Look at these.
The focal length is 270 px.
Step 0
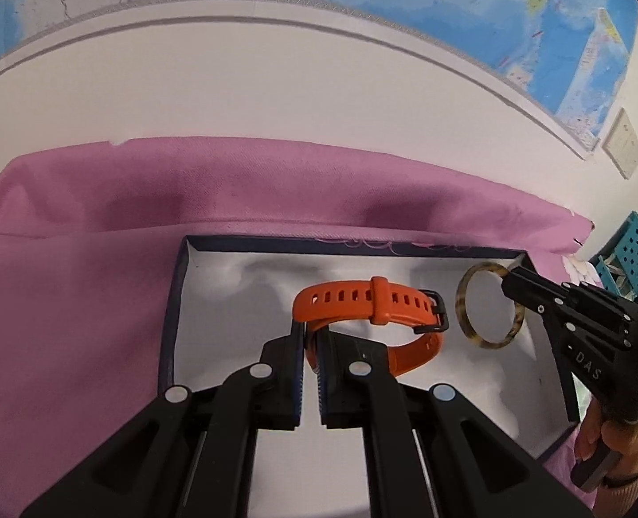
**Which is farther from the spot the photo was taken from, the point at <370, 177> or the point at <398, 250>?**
It's the point at <370, 177>.

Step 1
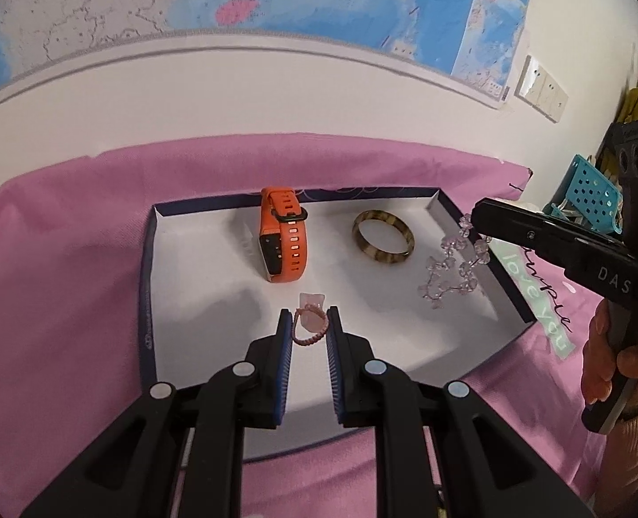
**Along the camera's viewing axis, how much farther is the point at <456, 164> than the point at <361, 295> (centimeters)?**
The point at <456, 164> sits 16.9 centimetres further back.

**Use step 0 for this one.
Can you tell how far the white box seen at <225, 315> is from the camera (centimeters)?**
It's roughly 15.2 centimetres from the lens.

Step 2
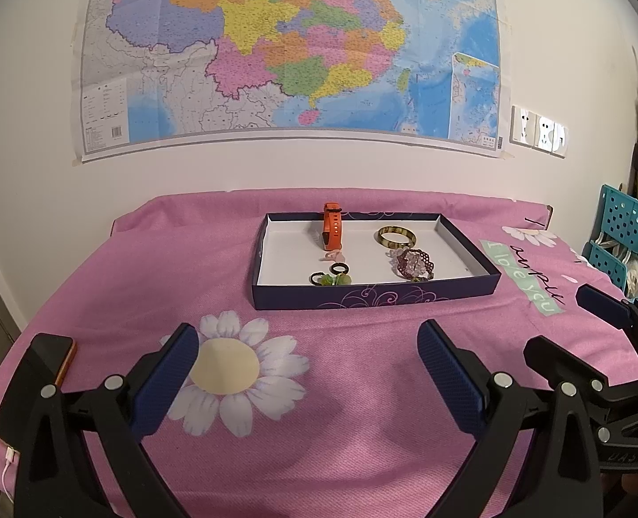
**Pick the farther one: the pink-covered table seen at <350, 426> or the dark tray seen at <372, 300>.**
I think the dark tray.

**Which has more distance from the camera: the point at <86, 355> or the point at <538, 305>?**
The more distant is the point at <538, 305>.

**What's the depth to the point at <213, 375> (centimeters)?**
20.0 centimetres.

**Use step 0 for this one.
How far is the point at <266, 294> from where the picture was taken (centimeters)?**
That's 16.7 centimetres.

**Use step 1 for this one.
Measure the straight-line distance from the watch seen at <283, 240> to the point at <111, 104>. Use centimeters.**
Approximately 22.6 centimetres.

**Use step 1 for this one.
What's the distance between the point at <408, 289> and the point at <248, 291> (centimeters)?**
Straight line: 13.0 centimetres.

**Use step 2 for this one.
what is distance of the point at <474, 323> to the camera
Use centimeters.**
I'd say 26.0 centimetres.

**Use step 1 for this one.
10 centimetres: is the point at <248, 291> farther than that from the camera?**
yep

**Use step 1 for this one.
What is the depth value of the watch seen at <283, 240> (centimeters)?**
Looks like 16.0 centimetres.

